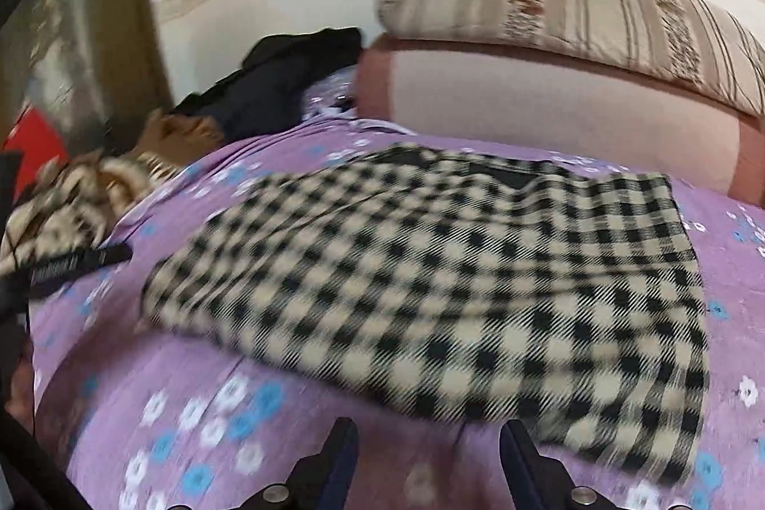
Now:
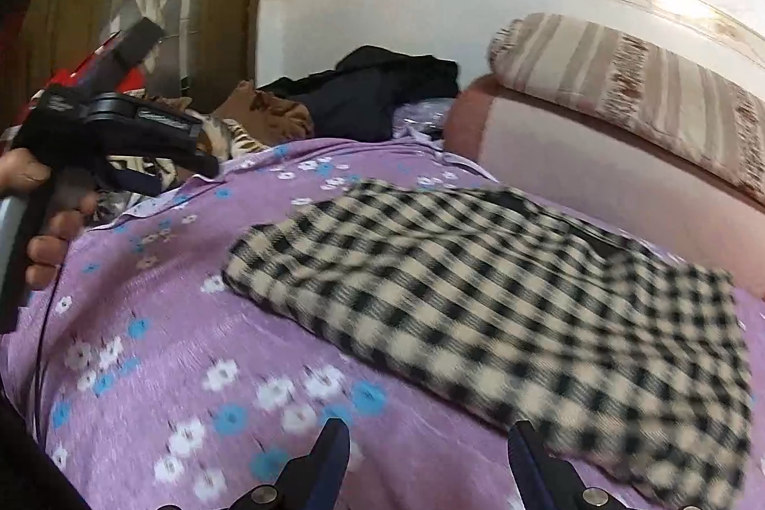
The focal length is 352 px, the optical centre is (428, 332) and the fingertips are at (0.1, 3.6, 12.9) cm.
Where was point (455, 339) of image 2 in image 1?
[326, 322]
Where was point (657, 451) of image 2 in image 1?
[572, 407]
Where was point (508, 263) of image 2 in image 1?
[391, 225]
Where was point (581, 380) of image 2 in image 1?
[469, 338]
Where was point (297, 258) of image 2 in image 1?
[196, 280]
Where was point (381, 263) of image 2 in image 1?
[261, 263]
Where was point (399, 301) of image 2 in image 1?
[274, 298]
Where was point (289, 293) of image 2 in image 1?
[190, 318]
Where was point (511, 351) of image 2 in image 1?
[383, 322]
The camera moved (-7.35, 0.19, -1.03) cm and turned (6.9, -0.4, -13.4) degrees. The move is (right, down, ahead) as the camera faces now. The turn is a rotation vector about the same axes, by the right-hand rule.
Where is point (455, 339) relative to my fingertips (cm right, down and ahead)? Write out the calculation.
Match in image 1: (326, 322)
Lens distortion: small
Without the rotation = (326, 322) rotated by (-6.9, 0.4, 13.4) degrees = (329, 341)
Parallax in x = 329 - 455 = -126 px
Pixels from centre = 329 - 428 = -99 px
Depth = (focal length × move right - pixels from centre × move ahead) / parallax = (352 × (-7.35) - (-99) × (-1.03)) / (-126) = (-2587.2 - 101.97) / (-126) = -2689.17 / (-126) = 21.3 cm
Right of the camera = (x - centre x) × depth / focal length = (455 - 428) × 21.3 / 352 = 1.6 cm
Down from the camera = (y - centre y) × depth / focal length = (339 - 332) × 21.3 / 352 = 0.4 cm
From the fingertips = (right, down, depth) - fingertips = (1.6, 0.4, 21.3) - (0.1, 3.6, 12.9) = (1.5, -3.2, 8.4) cm
Between the fingers? no
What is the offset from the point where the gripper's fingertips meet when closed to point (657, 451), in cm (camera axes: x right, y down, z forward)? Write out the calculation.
Match in image 1: (572, 407)
Lens distortion: too large to triangulate
Estimated depth ≈ 15.9 cm
Right of the camera ≈ 12.9 cm
Down from the camera ≈ 6.7 cm
From the fingertips = (right, down, depth) - fingertips = (12.9, 6.7, 15.9) - (0.1, 3.6, 12.9) = (12.8, 3.1, 3.0) cm
Between the fingers? no
